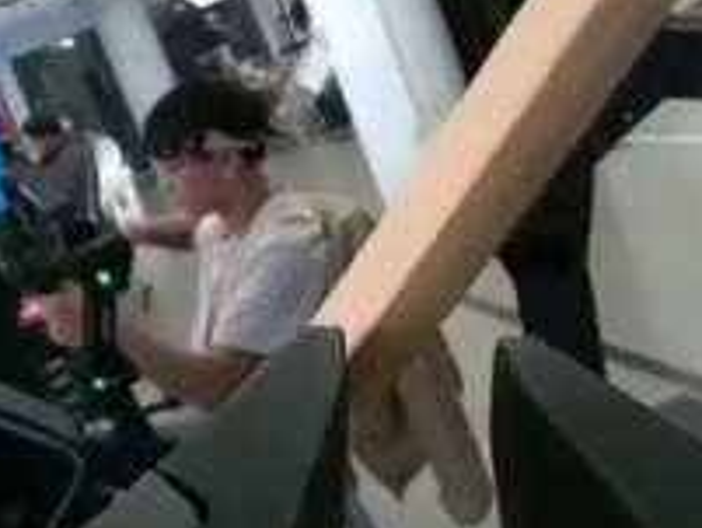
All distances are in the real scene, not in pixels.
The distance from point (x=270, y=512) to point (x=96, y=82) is 498.3 centimeters.
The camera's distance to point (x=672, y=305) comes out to 355.7 centimeters.
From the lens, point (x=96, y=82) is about 486.3 centimeters away.
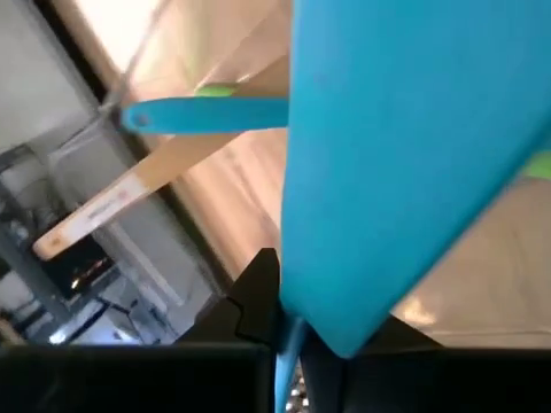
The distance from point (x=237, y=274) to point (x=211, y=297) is 5.1 centimeters.
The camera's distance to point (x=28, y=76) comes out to 224.1 centimeters.
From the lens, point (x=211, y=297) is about 41.4 centimeters away.
